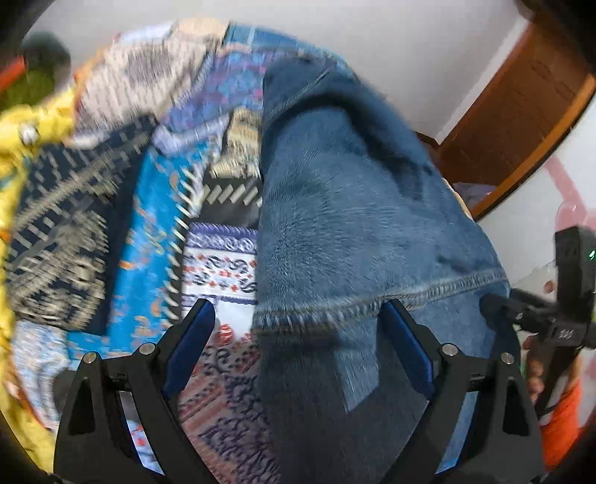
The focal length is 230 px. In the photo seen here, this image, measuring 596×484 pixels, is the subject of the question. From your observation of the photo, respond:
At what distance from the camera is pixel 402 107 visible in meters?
1.467

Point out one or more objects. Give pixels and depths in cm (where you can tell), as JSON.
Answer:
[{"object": "large blue denim garment", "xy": [354, 223]}, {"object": "patchwork bedspread", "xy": [157, 231], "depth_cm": 15.6}]

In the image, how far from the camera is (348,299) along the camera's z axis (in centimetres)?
10.2

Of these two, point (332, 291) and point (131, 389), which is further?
point (332, 291)

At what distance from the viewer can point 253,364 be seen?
14.2 cm

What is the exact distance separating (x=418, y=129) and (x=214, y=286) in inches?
86.34

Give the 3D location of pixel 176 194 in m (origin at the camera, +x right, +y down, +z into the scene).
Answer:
(-0.098, -0.037, 0.162)

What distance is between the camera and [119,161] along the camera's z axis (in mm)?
192

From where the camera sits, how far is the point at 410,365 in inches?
2.84

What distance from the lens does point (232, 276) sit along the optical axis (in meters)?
0.160

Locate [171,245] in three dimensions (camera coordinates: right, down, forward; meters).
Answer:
(-0.097, 0.004, 0.156)

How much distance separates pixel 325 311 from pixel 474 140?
2.146 meters

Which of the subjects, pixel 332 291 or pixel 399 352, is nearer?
pixel 399 352

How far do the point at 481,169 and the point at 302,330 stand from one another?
2044 mm

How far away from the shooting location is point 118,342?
0.123 metres

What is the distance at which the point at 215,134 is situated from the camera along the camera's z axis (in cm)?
20.6

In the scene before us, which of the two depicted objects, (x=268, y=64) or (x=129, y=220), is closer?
(x=129, y=220)

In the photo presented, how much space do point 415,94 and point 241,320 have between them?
6.349ft
